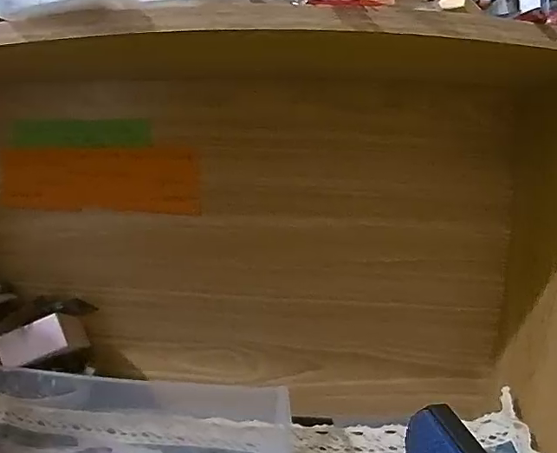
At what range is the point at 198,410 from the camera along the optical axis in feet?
1.392

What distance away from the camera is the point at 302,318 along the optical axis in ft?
1.720

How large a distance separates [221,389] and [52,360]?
17.8 centimetres

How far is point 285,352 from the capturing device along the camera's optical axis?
0.529m

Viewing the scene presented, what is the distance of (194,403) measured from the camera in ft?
1.377

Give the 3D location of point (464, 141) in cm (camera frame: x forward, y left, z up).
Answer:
(49.8, -18.4, 8.3)

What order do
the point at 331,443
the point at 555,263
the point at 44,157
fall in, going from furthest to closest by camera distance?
the point at 44,157 → the point at 331,443 → the point at 555,263

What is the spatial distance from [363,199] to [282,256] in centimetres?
9.5

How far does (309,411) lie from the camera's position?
21.14 inches

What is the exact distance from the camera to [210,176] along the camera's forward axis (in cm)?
50.2

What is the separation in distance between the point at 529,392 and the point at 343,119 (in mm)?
305

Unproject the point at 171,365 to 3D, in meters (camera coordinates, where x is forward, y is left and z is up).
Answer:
(0.529, 0.107, -0.143)

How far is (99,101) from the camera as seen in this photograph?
1.598 ft

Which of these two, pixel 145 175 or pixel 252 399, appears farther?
pixel 145 175

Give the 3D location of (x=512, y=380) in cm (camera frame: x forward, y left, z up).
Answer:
(47.5, -23.5, -14.4)

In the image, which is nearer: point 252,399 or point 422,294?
point 252,399

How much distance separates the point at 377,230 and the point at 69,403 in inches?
12.83

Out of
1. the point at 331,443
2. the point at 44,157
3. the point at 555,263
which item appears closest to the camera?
the point at 555,263

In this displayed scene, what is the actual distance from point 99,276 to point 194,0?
12.85 inches

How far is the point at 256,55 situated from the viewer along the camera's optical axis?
364mm

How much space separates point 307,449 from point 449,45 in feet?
1.146

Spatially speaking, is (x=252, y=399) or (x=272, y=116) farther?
(x=272, y=116)

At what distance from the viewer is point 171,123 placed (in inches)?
19.40
